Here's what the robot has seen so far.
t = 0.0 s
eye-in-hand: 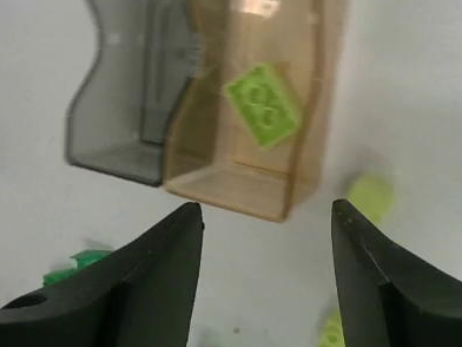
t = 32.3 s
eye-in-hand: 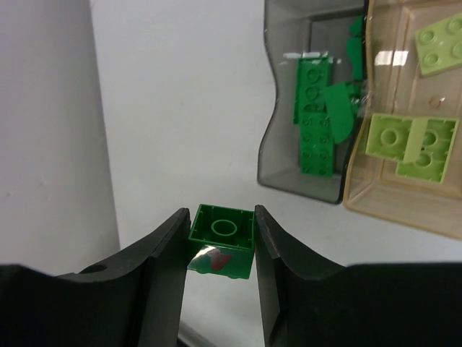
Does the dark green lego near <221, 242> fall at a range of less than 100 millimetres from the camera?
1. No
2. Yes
1
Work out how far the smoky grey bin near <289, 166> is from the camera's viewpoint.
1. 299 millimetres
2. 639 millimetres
1
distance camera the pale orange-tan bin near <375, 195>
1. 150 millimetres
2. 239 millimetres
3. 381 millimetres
2
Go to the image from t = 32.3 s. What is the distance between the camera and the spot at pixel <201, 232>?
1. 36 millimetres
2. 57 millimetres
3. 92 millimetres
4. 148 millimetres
4
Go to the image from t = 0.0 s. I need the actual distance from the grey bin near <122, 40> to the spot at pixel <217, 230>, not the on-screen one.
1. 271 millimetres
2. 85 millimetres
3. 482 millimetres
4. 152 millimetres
4
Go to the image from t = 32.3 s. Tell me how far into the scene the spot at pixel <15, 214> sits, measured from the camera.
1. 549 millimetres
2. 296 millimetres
1
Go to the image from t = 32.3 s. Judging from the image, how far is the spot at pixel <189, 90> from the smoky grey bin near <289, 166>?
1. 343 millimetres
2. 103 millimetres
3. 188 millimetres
3
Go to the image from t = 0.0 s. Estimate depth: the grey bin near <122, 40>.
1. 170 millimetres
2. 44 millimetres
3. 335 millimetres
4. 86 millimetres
3
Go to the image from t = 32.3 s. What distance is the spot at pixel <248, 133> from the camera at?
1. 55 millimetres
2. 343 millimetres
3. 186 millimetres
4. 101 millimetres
2
